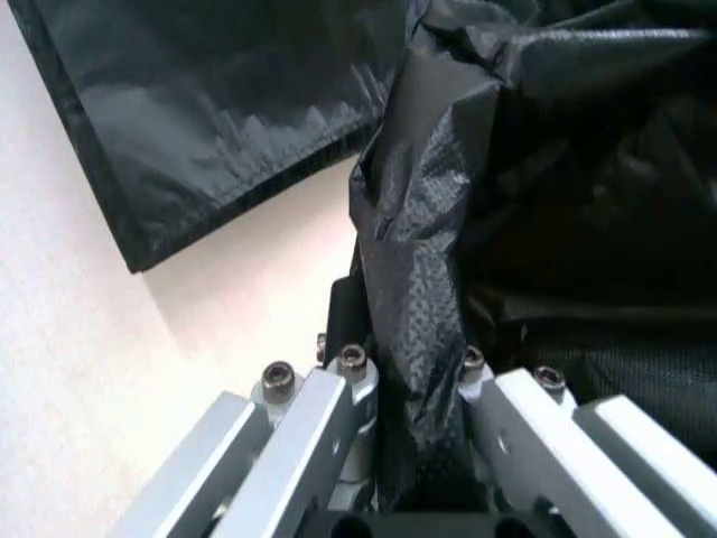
The range from the camera to the spot at pixel column 202, row 93 is 10.2 inches.
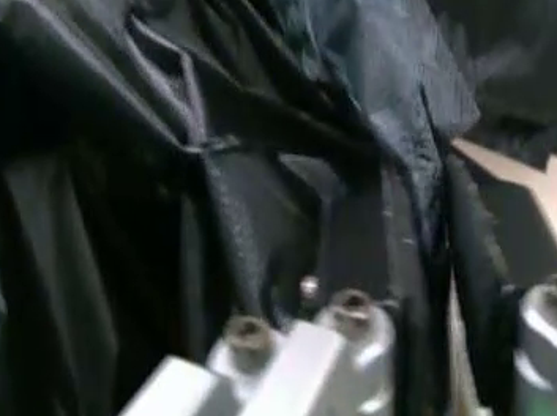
The range from the camera to the spot at pixel column 213, row 103 is 5.9 inches.
